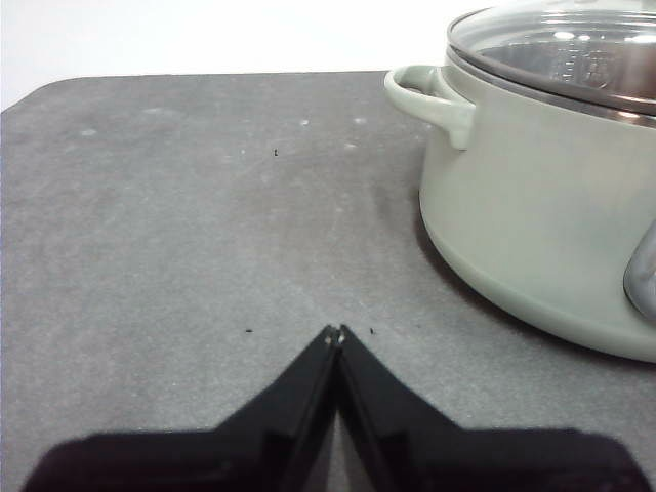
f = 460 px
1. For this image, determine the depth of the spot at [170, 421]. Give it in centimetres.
22.5 centimetres
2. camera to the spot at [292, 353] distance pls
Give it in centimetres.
25.9 centimetres
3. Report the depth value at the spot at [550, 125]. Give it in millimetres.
199 millimetres
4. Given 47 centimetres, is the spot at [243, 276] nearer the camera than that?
yes
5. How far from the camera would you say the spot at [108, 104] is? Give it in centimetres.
59.4 centimetres
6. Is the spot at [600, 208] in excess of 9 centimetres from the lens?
yes
